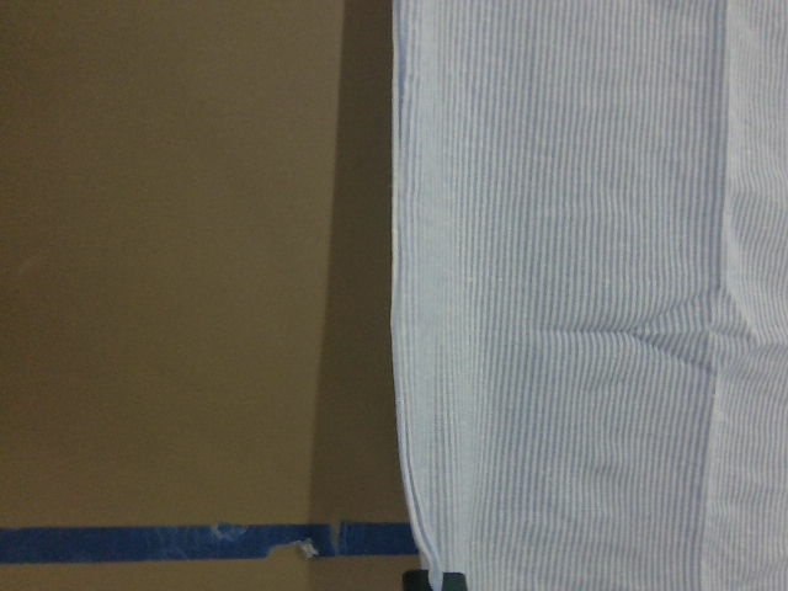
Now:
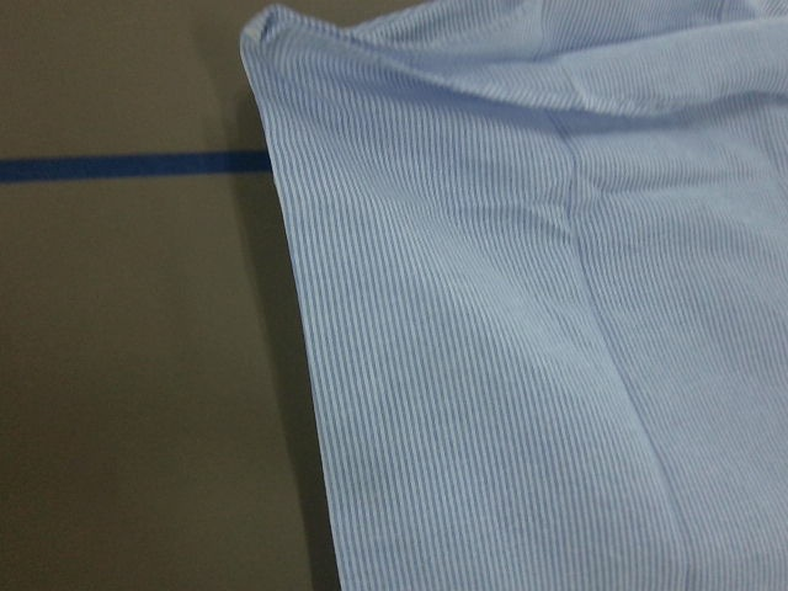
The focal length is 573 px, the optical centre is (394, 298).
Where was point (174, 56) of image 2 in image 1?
out of view
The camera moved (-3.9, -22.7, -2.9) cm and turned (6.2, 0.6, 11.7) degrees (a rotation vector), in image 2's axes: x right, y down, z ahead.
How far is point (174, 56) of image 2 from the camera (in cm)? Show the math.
In image 1: out of view, so can't triangulate
Depth by eye ≈ 24.2 cm
